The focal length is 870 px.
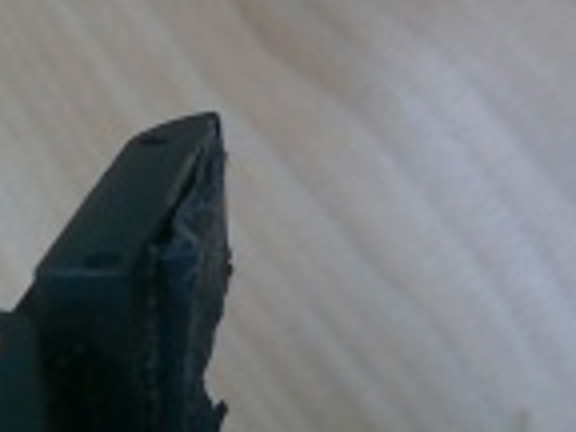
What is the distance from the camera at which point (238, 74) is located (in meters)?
0.19

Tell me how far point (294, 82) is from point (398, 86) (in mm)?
23

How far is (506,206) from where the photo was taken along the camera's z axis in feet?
0.60

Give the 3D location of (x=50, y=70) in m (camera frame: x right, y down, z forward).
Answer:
(-0.052, -0.033, 0.194)

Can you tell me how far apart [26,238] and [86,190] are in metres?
0.01

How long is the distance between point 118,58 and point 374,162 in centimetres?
6.2

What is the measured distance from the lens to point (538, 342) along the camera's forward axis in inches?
6.79

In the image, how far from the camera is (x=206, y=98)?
191mm

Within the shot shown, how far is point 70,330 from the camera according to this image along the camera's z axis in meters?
0.07

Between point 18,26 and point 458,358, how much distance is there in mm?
120

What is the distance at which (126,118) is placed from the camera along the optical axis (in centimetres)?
19.0

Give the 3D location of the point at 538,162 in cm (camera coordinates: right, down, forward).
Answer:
(5.5, -1.2, 18.6)

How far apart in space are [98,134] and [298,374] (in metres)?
0.07

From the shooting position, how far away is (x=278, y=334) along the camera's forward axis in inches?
6.84

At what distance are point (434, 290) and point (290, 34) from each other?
67 mm

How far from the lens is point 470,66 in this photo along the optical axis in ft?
0.64

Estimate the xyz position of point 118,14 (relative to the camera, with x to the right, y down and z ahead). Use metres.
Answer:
(-0.039, -0.047, 0.199)

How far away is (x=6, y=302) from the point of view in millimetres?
176
